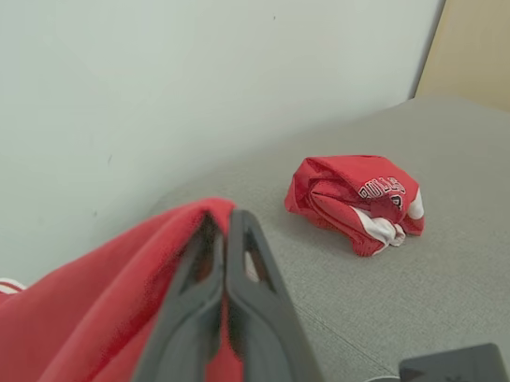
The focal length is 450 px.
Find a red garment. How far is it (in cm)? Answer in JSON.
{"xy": [353, 191], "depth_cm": 59.5}
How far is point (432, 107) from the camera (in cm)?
128.9
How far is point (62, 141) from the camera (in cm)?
68.6
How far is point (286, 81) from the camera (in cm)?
106.7
